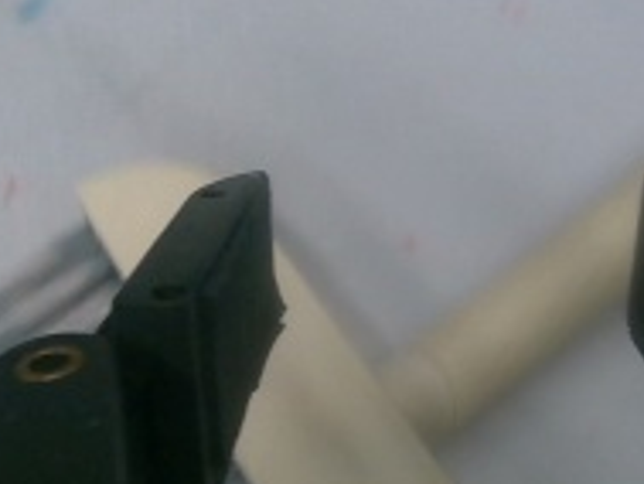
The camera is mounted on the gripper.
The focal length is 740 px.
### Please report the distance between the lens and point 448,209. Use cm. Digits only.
18.8

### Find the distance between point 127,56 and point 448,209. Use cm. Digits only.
10.0

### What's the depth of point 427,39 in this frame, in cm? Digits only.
20.9

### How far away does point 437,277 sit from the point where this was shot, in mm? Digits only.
180

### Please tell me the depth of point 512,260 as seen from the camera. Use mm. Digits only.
181

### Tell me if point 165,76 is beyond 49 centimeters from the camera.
No

